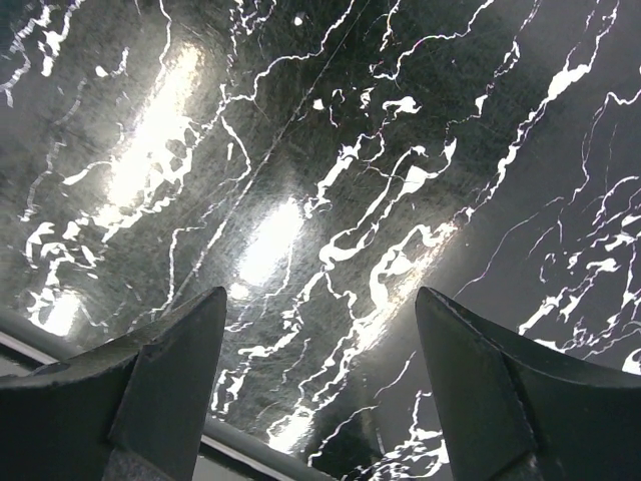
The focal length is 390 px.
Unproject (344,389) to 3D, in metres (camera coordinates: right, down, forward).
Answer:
(0.016, 0.119, 0.322)

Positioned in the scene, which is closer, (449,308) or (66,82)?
(449,308)

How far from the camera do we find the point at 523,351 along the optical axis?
8.5 centimetres

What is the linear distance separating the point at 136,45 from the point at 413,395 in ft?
1.055

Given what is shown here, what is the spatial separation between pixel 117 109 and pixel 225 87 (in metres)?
0.072

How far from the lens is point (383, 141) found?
256mm

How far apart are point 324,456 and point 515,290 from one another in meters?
0.217

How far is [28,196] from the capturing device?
26.8 centimetres

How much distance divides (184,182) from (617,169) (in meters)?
0.293

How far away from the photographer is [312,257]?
283 millimetres

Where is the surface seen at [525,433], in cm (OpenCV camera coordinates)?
(3.6, 3.4, 7.0)

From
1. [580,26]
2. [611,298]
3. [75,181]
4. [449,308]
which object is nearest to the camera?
[449,308]

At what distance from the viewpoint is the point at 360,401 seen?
0.326 m

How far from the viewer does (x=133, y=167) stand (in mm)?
262

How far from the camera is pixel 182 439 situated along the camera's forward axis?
4.06 inches

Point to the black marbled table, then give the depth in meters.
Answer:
[331, 150], 0.258 meters

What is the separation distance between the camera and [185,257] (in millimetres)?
283

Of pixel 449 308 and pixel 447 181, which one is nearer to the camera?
pixel 449 308
